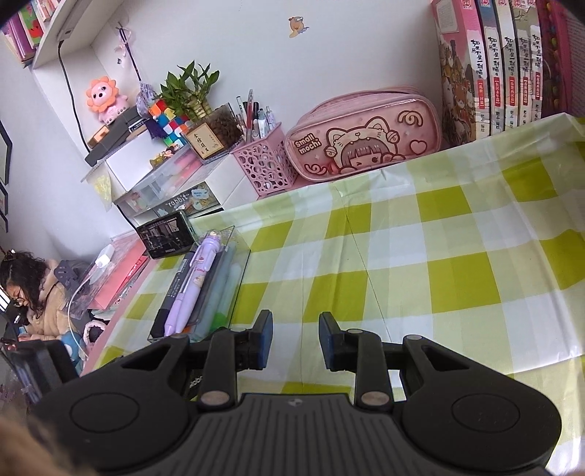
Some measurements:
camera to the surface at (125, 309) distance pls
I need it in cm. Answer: It's roughly 40.8 cm from the lens.
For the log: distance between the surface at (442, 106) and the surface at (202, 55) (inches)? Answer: Somewhere around 15.9 in.
